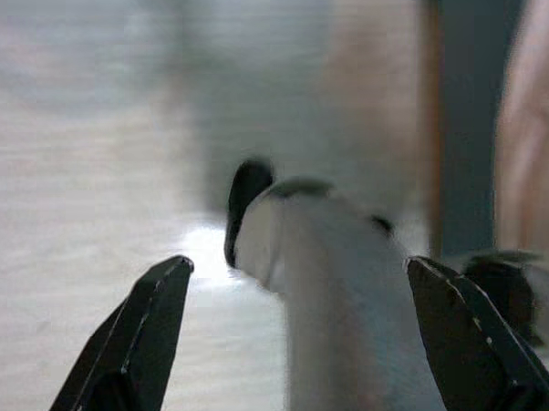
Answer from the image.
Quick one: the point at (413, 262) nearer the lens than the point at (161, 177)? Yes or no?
yes

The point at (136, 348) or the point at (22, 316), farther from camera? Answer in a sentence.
That would be the point at (22, 316).

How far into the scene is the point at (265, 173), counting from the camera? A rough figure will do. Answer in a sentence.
The depth is 61 cm.

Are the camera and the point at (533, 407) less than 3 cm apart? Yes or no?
no

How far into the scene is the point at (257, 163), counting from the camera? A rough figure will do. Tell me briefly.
About 62 cm.

